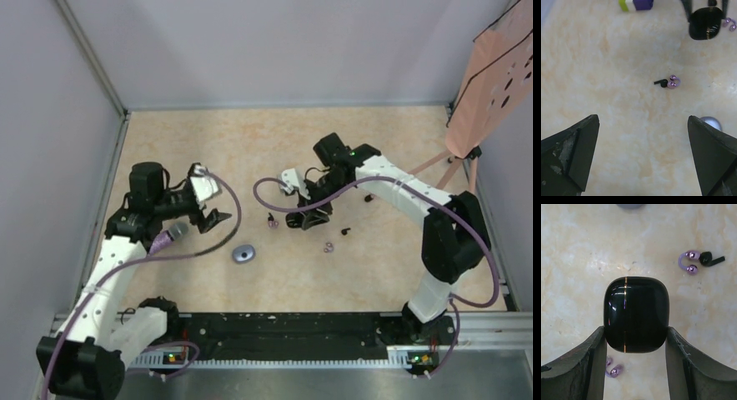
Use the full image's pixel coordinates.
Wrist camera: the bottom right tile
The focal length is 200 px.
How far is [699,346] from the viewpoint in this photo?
25.1 centimetres

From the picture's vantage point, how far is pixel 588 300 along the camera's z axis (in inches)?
10.35

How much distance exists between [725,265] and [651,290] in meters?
0.154

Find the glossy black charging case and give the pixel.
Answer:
[636, 314]

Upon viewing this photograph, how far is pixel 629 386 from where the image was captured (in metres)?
0.264

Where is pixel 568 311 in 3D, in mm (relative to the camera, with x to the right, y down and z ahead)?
(-94, 13, 267)

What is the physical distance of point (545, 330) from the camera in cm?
27.2

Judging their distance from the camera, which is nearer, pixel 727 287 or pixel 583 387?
pixel 583 387

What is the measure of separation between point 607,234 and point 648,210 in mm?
60

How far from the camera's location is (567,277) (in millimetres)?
264

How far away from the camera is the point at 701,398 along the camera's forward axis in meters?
0.061

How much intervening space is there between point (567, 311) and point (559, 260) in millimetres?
69

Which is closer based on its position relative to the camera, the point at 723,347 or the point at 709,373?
the point at 709,373

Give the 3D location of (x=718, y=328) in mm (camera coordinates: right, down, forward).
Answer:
(101, 34, 247)

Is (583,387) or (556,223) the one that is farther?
(556,223)

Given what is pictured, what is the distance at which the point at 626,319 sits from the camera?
0.418 feet

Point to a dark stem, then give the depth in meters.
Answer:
[717, 261], 0.238 meters

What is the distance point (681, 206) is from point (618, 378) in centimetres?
23.7

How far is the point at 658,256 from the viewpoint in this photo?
25.0 centimetres
